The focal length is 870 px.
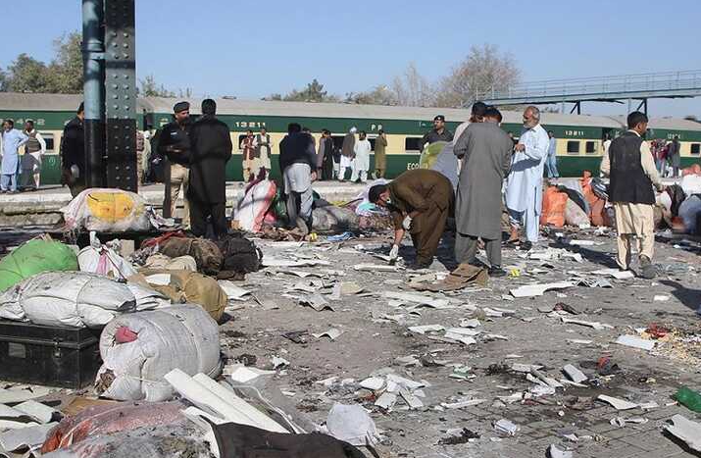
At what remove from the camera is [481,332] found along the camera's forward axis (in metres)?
7.47

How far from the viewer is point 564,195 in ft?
53.1

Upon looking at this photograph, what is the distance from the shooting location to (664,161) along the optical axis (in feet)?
132

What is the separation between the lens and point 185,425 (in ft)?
12.4

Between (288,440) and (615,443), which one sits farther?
(615,443)

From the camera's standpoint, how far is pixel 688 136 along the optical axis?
42.6m

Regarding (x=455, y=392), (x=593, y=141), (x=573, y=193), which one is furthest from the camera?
(x=593, y=141)

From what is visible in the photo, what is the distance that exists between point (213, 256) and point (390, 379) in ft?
12.6

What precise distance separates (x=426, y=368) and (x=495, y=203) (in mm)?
4032

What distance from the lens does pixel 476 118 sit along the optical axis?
418 inches

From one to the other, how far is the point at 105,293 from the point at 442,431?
7.51 feet

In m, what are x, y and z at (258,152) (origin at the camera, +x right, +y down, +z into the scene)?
(-2.91, -2.41, 27.49)

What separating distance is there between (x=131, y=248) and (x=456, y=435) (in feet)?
18.1

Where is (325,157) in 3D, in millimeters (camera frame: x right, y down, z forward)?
(-860, -2510, 30597)

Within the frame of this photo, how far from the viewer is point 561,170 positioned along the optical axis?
37.0m

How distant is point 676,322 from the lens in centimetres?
808

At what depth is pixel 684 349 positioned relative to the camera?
696 centimetres

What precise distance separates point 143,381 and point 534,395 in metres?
2.49

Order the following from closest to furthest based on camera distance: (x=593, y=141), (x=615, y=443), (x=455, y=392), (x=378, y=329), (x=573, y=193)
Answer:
(x=615, y=443), (x=455, y=392), (x=378, y=329), (x=573, y=193), (x=593, y=141)

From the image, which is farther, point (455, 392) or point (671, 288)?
point (671, 288)

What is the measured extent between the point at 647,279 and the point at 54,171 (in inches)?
806

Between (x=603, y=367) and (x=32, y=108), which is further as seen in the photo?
(x=32, y=108)

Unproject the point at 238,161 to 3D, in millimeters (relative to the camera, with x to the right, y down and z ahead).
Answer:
(-3701, -2240, 28852)
